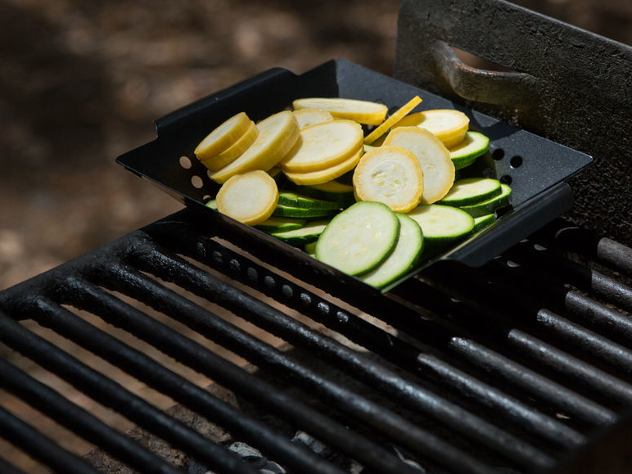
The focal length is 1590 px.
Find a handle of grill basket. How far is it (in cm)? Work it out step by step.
Position in the image: (516, 226)
Opposite edges: (455, 261), (572, 190)
Span in pixels = √((572 − 455)² + (261 − 190)²) = 137 px
Actual span ≈ 8.7 cm
Depth = focal length × actual span / span in pixels = 1590 × 8.7 / 137 = 101.0 cm
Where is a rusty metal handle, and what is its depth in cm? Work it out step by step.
Position in the image: (483, 80)
Opposite edges: (435, 62), (534, 99)
Span in pixels = √((534 − 435)² + (99 − 62)²) = 106 px
Actual span ≈ 7.5 cm
Depth = focal length × actual span / span in pixels = 1590 × 7.5 / 106 = 112.5 cm
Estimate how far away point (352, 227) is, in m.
0.988
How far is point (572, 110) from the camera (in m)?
1.098
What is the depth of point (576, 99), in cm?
109.2
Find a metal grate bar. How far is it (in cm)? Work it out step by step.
Position in the image: (369, 342)
Opposite edges: (149, 250), (573, 446)
Span in pixels = √((573 − 149)² + (446 − 250)²) = 467 px
Actual span ≈ 27.6 cm
Depth = focal length × actual span / span in pixels = 1590 × 27.6 / 467 = 94.0 cm
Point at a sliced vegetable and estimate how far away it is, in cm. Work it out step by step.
Position in the image: (346, 108)
Opposite edges: (294, 101), (386, 115)
Span in pixels = √((386 − 294)² + (115 − 101)²) = 93 px
Actual span ≈ 6.6 cm
Depth = focal length × actual span / span in pixels = 1590 × 6.6 / 93 = 112.8 cm
